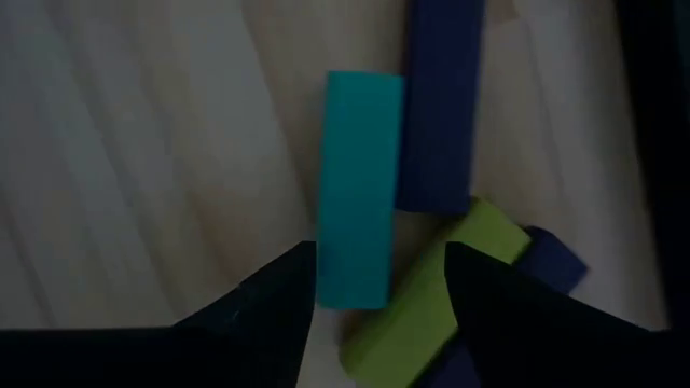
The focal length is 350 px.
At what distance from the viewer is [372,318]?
0.125 m

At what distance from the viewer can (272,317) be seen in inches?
2.49

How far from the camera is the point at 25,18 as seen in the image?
0.109 m

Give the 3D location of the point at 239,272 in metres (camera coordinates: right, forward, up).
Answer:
(-0.038, 0.125, -0.027)

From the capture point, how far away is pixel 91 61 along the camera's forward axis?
112mm

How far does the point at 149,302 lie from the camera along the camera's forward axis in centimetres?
12.2

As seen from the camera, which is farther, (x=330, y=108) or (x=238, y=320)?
(x=330, y=108)

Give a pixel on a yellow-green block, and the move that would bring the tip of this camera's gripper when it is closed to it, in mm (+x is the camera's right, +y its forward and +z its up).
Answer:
[425, 291], offset (16, 11, -14)

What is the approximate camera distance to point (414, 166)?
11.4 cm

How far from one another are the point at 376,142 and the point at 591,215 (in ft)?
0.311

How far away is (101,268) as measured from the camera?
0.392ft

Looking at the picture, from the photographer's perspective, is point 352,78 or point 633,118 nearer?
point 352,78

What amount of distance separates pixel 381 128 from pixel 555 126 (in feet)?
0.237

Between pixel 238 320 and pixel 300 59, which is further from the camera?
pixel 300 59

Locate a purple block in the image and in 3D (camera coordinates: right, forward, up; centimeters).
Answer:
(438, 108), at (2.9, 11.2, 2.9)

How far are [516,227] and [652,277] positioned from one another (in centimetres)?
7.6

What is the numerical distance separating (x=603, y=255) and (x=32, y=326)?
21.4cm

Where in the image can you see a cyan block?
(359, 184)

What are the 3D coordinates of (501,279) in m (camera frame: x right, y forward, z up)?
(0.034, 0.076, -0.018)

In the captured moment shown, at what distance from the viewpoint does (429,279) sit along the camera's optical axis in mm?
120
